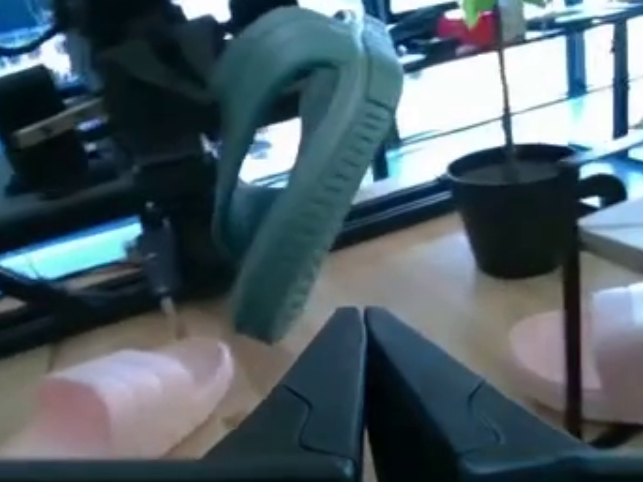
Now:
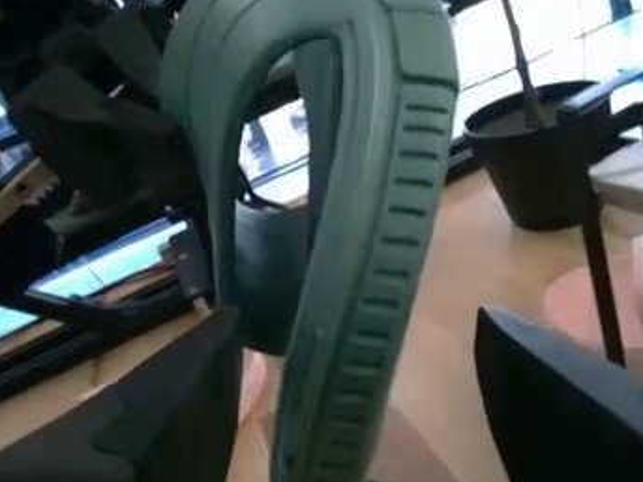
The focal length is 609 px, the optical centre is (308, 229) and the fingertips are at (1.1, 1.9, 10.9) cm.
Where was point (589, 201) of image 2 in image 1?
[573, 249]
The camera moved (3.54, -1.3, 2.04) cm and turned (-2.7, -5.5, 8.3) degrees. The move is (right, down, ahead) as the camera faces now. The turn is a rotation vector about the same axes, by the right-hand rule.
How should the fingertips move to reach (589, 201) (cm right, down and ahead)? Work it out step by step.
In image 1: (573, 249)
Lens distortion: small
With the camera's turn undone = (573, 249) rotated by (2.7, 5.5, -8.3) degrees = (644, 176)
Parallax in x = 644 - 589 = 55 px
Pixels from centre = 644 - 308 = 336 px
Depth = (focal length * move right - pixels from centre * move ahead) / parallax = (609 * 3.54 - 336 * 2.04) / 55 = (2155.86 - 685.44) / 55 = 1470.42 / 55 = 26.7 cm
Right of the camera = (x - centre x) * depth / focal length = (589 - 308) * 26.7 / 609 = 12.3 cm
Down from the camera = (y - centre y) * depth / focal length = (201 - 229) * 26.7 / 609 = -1.2 cm
Offset = (right, down, depth) - fingertips = (12.3, -1.2, 26.7) - (1.1, 1.9, 10.9) = (11.2, -3.1, 15.8) cm
Would the fingertips close on that exact spot? no
